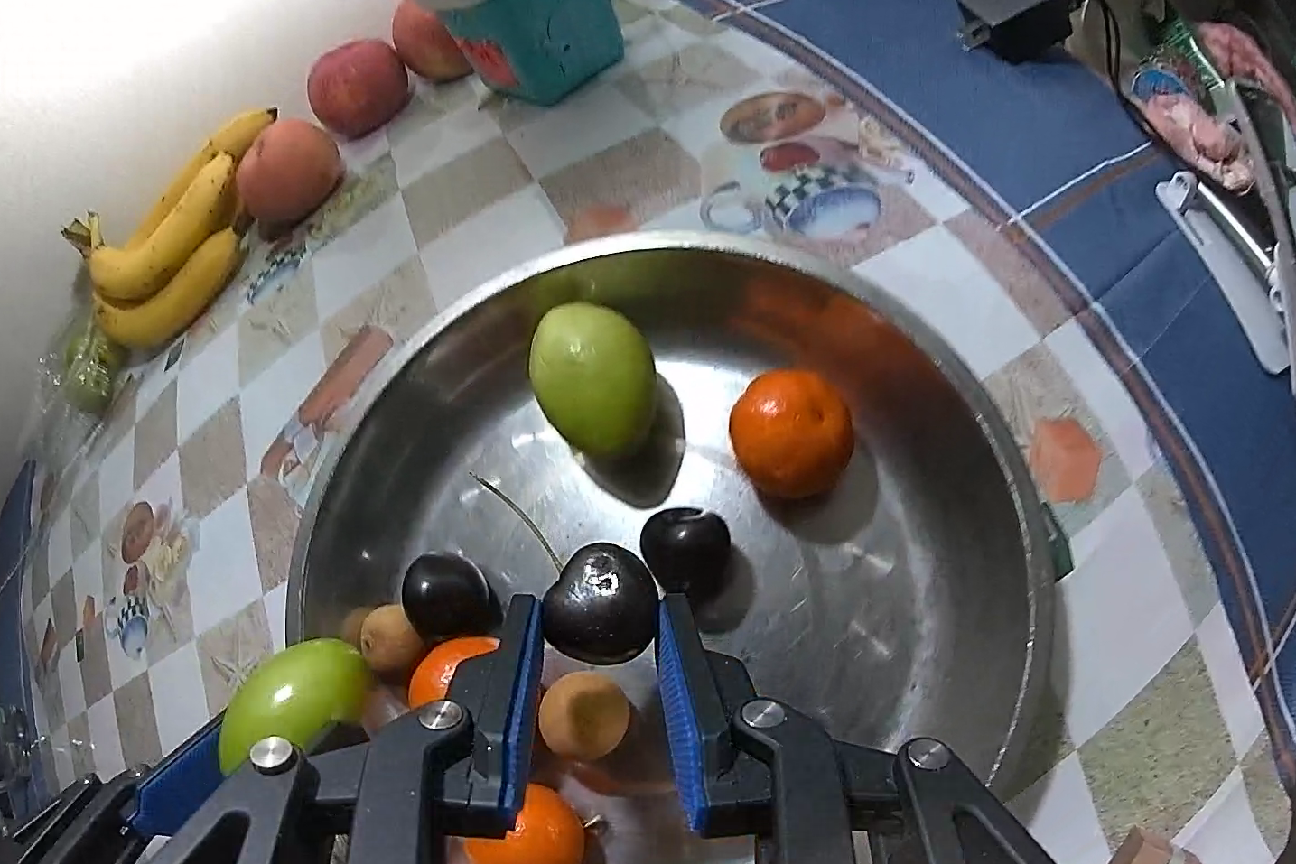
Prompt: With an aperture of 8 centimetres, is the gripper wide enough for the green fruit at (592, 367)? Return a boolean.
Response: True

Prompt: Compared with the dark cherry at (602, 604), is the teal box at (547, 29) closer to the camera or farther from it?
Response: Farther

Prompt: What should the robot do to move the steel bowl at (893, 604) to where the teal box at (547, 29) is? Give the distances along the camera's left/right, up/down and forward/back. In cm, please.
Response: Left 11.2 centimetres, up 26.9 centimetres and forward 7.8 centimetres

Prompt: Where the steel bowl at (893, 604) is the reference, is the green fruit at (592, 367) right or left of it in the photo?
Response: Left

Prompt: right or left: where does the steel bowl at (893, 604) have to go to get to the dark cherry?
Response: Left

Prompt: Considering only the vertical axis of the image, is the green fruit at (592, 367) down or up from the steel bowl at (893, 604)?
Response: Up

Prompt: To land on the dark cherry, should the teal box at (547, 29) move up or down on screen?
Response: Down

